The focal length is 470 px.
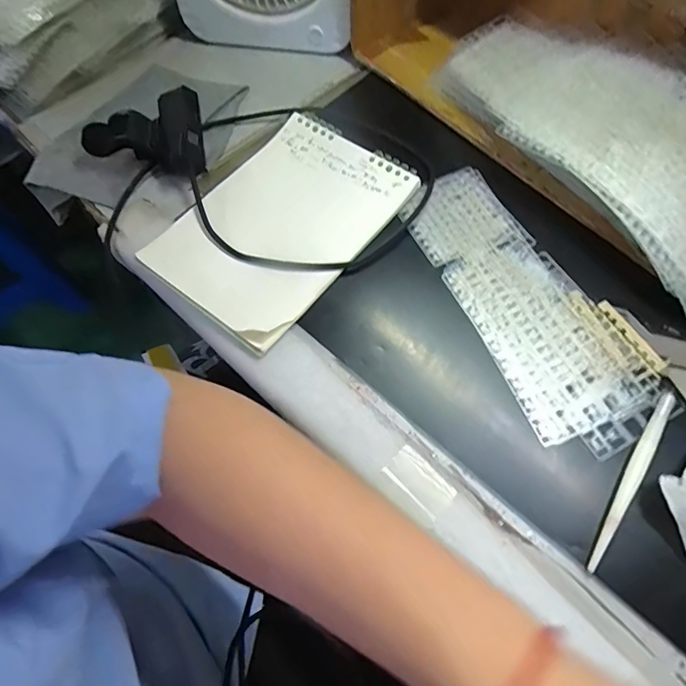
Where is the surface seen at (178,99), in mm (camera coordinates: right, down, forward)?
(-143, -211, 404)

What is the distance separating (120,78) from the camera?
49.3cm

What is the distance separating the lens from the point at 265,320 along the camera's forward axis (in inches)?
13.51

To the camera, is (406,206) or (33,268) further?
(33,268)

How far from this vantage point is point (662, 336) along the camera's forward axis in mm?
343

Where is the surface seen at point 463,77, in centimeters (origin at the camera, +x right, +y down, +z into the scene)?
(11.2, -24.7, 43.3)

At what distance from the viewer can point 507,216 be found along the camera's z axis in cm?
40.3

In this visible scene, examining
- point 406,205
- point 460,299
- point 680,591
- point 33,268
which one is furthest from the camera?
point 33,268

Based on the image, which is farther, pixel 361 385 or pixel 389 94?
pixel 389 94

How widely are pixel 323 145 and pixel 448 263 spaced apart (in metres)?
0.167

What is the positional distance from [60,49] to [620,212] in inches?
20.54

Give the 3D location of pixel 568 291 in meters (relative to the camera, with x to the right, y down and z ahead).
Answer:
(0.177, -0.041, 0.365)

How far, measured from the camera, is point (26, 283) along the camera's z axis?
3.705 ft

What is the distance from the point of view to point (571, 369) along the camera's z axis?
0.336m

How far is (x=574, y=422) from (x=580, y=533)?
71 mm

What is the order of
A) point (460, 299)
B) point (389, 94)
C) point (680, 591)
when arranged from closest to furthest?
point (680, 591)
point (460, 299)
point (389, 94)

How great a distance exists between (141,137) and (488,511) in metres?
0.407

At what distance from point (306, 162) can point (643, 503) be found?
1.221ft

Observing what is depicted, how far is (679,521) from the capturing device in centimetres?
27.4

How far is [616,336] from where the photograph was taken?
0.346 meters

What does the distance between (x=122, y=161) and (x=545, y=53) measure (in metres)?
0.397

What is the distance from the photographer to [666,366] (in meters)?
0.334

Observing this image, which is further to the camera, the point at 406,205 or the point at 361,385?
the point at 406,205
